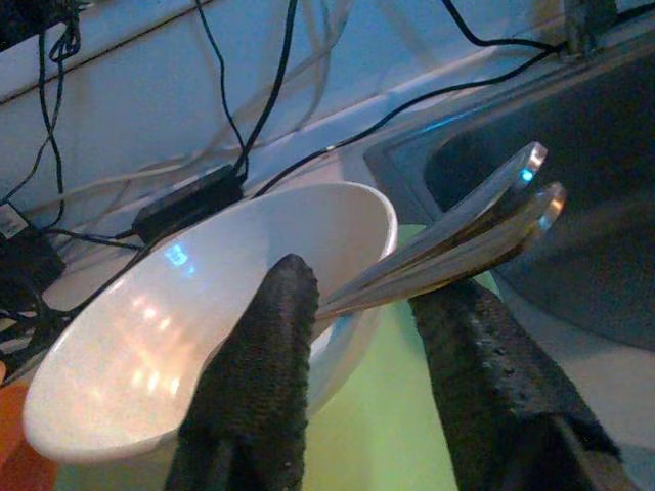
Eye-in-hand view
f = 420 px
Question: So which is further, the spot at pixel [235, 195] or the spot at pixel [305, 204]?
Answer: The spot at pixel [235, 195]

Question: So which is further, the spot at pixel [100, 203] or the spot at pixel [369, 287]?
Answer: The spot at pixel [100, 203]

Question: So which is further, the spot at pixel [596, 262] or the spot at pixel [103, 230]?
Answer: The spot at pixel [103, 230]

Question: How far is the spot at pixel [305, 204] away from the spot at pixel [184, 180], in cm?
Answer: 34.1 cm

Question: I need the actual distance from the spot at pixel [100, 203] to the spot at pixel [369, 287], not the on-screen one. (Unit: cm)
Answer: 51.8 cm

